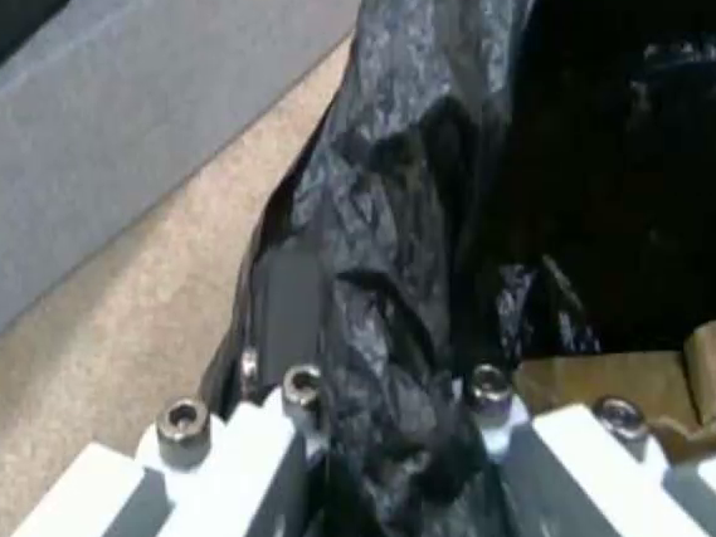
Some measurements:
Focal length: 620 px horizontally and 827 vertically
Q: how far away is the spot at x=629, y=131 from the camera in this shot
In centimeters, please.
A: 21.1 cm
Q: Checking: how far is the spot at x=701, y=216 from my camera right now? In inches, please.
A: 8.8 in
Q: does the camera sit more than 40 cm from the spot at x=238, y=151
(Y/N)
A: Y
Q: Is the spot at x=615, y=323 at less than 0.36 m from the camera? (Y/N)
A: Y
